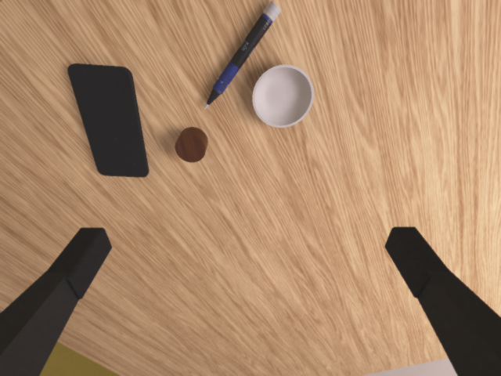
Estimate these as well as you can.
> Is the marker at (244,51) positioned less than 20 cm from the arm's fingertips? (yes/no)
no
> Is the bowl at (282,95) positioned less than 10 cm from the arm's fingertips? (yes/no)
no
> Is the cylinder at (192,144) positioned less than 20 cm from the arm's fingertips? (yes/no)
no
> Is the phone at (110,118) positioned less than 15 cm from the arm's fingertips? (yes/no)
no
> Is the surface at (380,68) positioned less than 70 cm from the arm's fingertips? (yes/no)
yes
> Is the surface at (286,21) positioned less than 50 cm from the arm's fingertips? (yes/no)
yes
